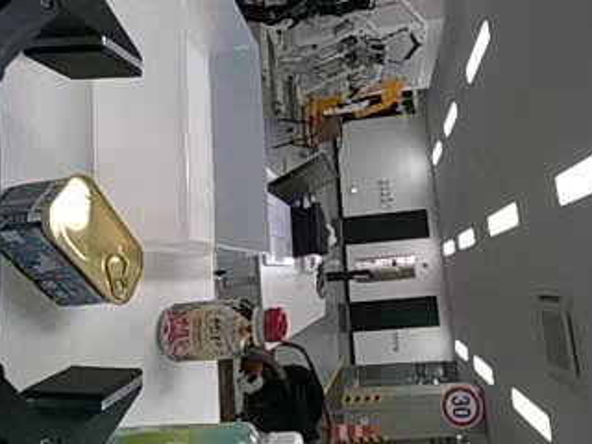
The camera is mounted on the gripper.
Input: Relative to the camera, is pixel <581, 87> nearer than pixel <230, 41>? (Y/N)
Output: N
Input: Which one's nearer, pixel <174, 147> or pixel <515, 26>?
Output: pixel <174, 147>
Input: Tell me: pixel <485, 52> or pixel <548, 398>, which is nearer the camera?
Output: pixel <548, 398>
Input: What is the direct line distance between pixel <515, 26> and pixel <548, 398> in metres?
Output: about 3.89 m
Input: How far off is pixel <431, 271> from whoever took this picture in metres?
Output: about 7.14 m
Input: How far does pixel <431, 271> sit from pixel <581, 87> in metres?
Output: about 4.70 m
